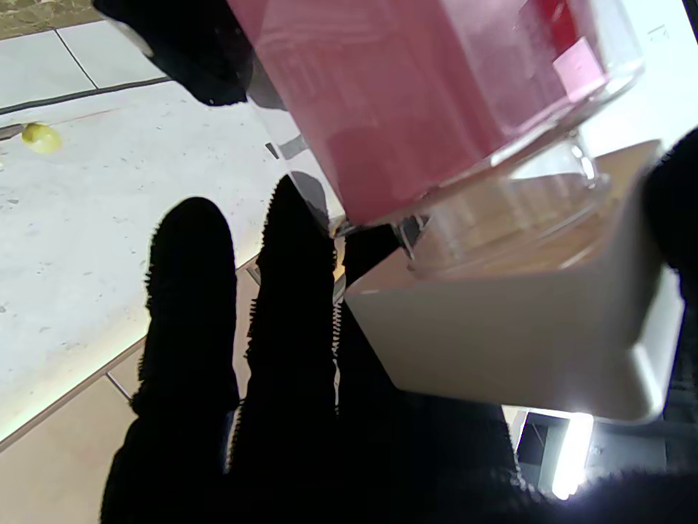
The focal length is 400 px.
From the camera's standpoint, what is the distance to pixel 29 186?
515 millimetres

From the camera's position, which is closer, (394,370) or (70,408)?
(394,370)

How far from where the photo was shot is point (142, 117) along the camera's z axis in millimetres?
640

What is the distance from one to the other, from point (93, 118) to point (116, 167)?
81 mm

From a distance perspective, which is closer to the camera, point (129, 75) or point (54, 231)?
point (54, 231)

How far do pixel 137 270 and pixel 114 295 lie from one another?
0.147 feet

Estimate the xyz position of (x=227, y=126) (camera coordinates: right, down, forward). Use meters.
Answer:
(-0.218, -0.246, 0.737)

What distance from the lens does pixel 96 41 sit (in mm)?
634

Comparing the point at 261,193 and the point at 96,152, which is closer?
the point at 96,152

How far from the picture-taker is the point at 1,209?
0.49m

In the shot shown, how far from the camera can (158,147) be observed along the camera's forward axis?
2.093 feet

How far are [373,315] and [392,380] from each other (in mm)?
18

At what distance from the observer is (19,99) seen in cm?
54.2

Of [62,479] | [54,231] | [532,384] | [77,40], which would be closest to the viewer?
[532,384]

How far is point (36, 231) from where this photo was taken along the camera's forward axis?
0.50 meters

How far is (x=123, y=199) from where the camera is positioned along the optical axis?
22.70 inches

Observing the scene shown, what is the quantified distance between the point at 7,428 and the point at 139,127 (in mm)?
428

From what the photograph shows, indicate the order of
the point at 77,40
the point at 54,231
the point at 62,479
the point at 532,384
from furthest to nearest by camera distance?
the point at 77,40 → the point at 54,231 → the point at 62,479 → the point at 532,384

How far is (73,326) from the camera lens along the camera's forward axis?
490 mm

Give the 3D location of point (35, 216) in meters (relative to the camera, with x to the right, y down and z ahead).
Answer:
(-0.378, -0.055, 0.506)

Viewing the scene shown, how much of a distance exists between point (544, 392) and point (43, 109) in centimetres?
69.6

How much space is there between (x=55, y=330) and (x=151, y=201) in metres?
0.21

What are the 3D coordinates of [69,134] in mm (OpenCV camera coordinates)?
(-379, -174, 565)
